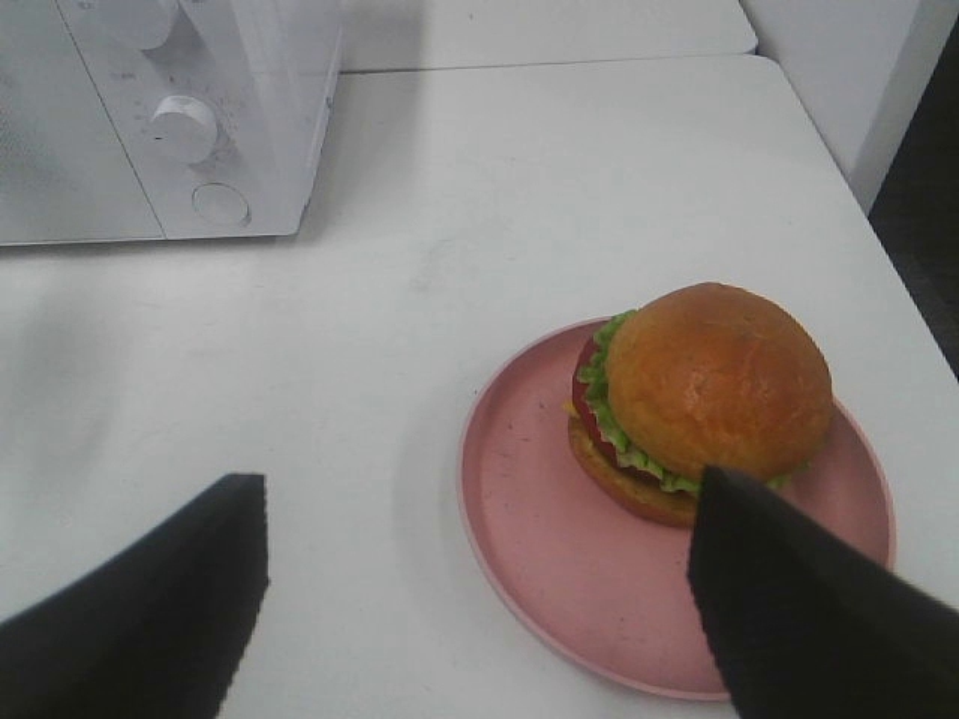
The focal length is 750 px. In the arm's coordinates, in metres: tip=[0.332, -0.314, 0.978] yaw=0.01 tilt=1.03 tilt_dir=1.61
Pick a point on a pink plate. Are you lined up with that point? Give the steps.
Pink plate: pixel (516, 487)
Where the gripper would land if it went straight down: below the picture
Gap right in the picture: about 0.017 m
Gap up in the picture: about 0.129 m
Picture right, in the arm's axes = (cos(yaw), sin(yaw)) = (cos(0.01), sin(0.01)) = (1.000, 0.010)
Picture up, in the arm's axes = (-sin(yaw), cos(yaw)) = (-0.010, 1.000)
Move = gap right * picture right + gap up * picture up = 0.017 * (1.000, 0.010) + 0.129 * (-0.010, 1.000) = (0.016, 0.129) m
New position = tip + move = (0.332, -0.314) + (0.016, 0.129) = (0.348, -0.185) m
Length of the move = sqrt(0.016^2 + 0.129^2) = 0.130 m
Lined up (within 0.02 m)? 0.130 >= 0.02, so no
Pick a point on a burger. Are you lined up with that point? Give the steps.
Burger: pixel (712, 393)
Where the gripper would land if it went straight down: below the picture
Gap right in the picture: about 0.099 m
Gap up in the picture: about 0.127 m
Picture right, in the arm's axes = (cos(yaw), sin(yaw)) = (cos(0.01), sin(0.01)) = (1.000, 0.010)
Picture up, in the arm's axes = (-sin(yaw), cos(yaw)) = (-0.010, 1.000)
Move = gap right * picture right + gap up * picture up = 0.099 * (1.000, 0.010) + 0.127 * (-0.010, 1.000) = (0.098, 0.128) m
New position = tip + move = (0.332, -0.314) + (0.098, 0.128) = (0.430, -0.186) m
Length of the move = sqrt(0.098^2 + 0.128^2) = 0.161 m
Lined up (within 0.02 m)? 0.161 >= 0.02, so no
